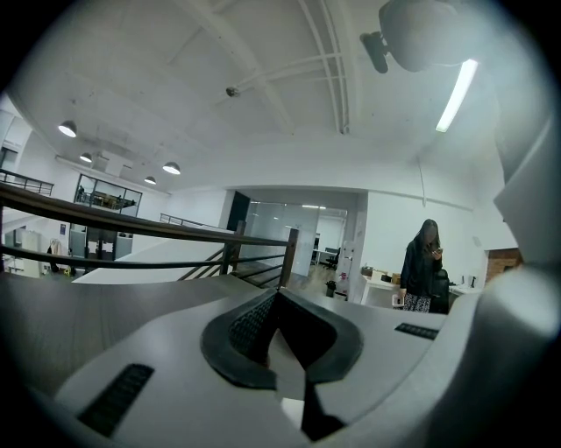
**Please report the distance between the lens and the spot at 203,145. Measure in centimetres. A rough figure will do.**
The spot at 203,145 sits about 377 cm away.

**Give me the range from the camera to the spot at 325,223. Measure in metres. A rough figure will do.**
About 6.19 m.

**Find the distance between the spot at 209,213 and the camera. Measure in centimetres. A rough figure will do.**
Close to 405 cm.

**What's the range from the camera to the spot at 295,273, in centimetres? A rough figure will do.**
It's about 435 cm away.

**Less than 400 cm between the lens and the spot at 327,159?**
Yes.

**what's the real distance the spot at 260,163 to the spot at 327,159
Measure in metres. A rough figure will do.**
My estimate is 1.58 m.

